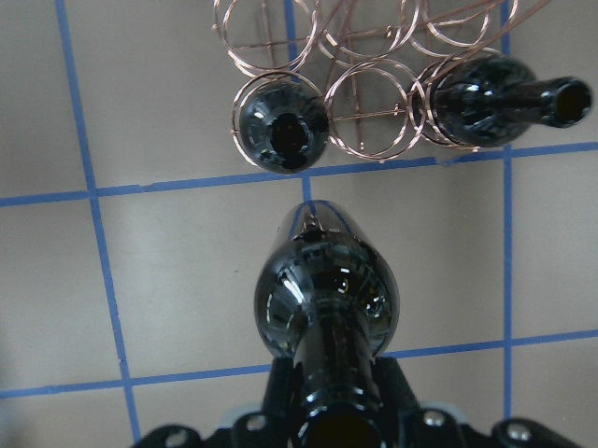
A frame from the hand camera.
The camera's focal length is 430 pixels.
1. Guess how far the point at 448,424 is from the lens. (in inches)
4.3 in
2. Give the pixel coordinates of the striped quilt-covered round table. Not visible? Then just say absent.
absent
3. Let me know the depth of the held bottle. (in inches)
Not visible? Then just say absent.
7.4 in
